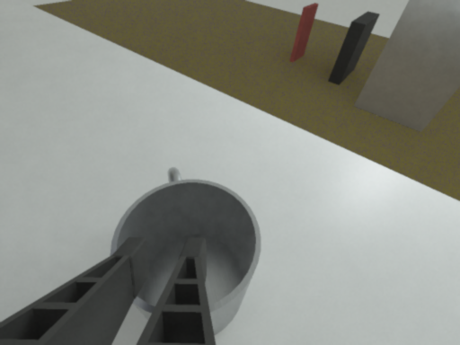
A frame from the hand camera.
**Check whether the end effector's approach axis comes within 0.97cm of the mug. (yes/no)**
No.

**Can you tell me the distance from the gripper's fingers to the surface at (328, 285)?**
16.0cm.

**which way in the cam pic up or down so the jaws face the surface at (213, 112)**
Up.

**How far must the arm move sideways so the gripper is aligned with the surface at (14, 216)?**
Left by 18.0cm.

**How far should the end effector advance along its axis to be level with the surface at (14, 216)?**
11.2cm.

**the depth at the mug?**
19.7cm.

